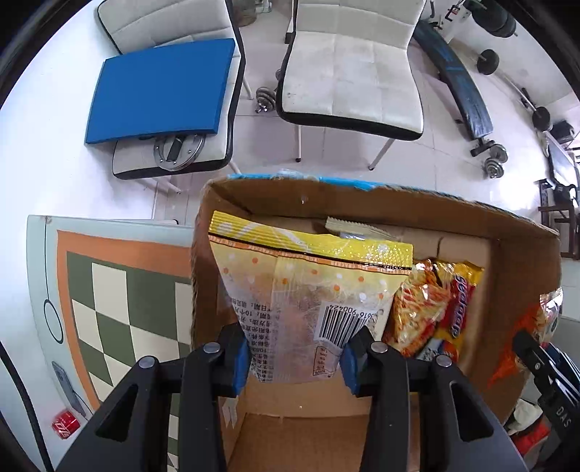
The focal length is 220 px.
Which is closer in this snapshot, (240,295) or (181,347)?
(240,295)

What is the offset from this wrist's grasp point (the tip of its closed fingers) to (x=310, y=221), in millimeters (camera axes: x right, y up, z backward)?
(16, 55, -56)

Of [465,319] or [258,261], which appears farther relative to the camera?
[465,319]

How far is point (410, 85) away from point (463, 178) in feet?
2.24

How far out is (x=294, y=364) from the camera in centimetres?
9.7

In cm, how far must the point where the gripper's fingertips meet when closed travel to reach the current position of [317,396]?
14.7

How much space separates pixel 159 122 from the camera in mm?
441

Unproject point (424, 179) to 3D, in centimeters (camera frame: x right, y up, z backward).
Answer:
(62.4, 31.5, -88.3)

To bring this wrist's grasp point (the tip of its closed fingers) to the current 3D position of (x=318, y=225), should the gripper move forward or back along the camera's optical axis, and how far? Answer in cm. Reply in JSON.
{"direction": "forward", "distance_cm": 5.7}

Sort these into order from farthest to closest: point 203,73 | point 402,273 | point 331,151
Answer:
point 331,151 > point 203,73 > point 402,273

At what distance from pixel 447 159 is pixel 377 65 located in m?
0.67

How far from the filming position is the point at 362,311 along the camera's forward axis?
0.09 metres

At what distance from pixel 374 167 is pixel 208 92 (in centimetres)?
69.1

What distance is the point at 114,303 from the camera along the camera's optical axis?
8.68 inches

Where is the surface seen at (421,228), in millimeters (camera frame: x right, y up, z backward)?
(130, 18, -197)

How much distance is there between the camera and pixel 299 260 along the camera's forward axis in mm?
82

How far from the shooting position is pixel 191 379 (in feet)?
0.20

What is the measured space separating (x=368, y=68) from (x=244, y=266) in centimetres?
72.8

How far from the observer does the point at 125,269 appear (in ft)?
0.73

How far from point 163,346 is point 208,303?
0.550ft

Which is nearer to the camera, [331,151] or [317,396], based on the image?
[317,396]

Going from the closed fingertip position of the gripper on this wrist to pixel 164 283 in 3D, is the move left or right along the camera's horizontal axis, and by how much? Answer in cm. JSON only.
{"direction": "left", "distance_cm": 14.4}

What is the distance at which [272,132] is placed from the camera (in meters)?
0.86

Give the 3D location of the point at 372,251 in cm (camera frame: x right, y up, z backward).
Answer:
(3.1, -0.2, -8.3)

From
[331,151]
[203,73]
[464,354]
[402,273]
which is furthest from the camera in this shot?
[331,151]

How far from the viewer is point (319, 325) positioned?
8.8cm

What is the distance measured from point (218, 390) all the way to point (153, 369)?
2.6 cm
